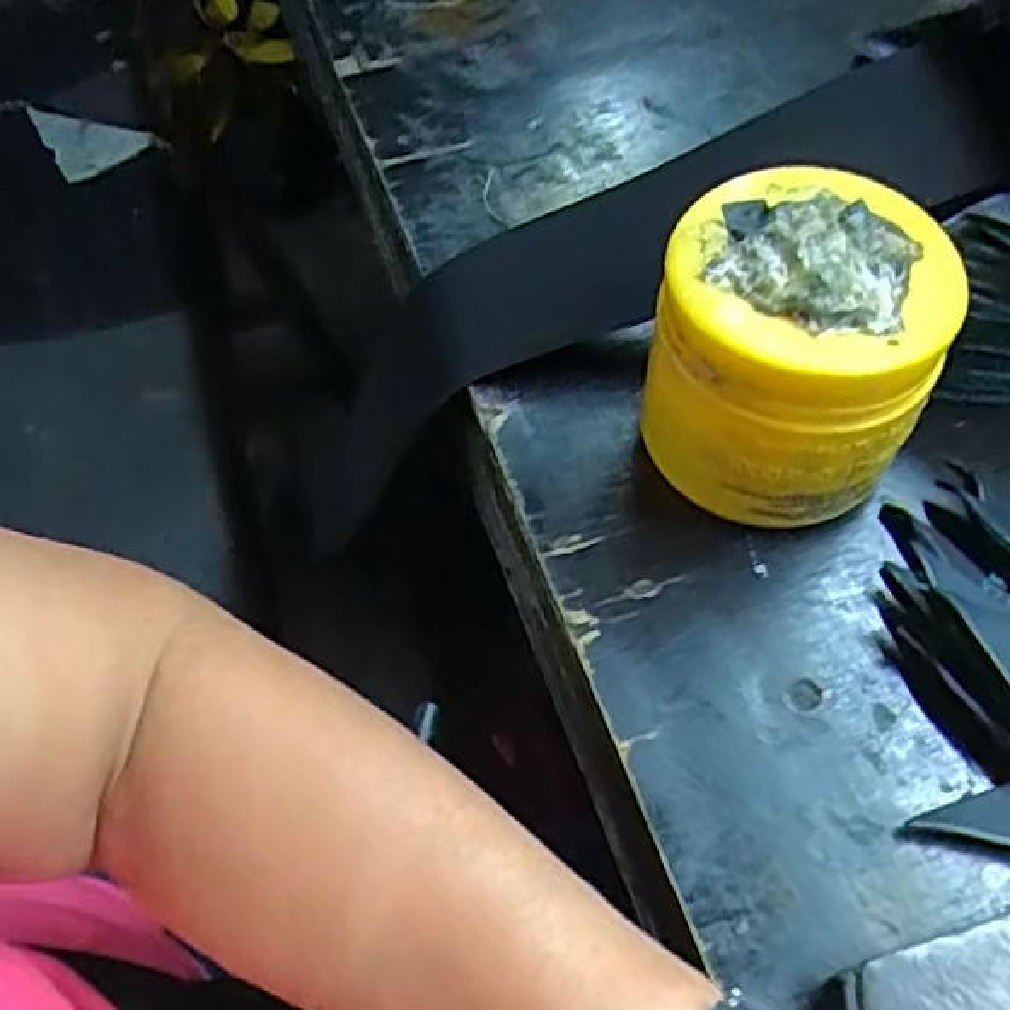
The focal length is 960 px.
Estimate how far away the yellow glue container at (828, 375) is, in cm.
32.8
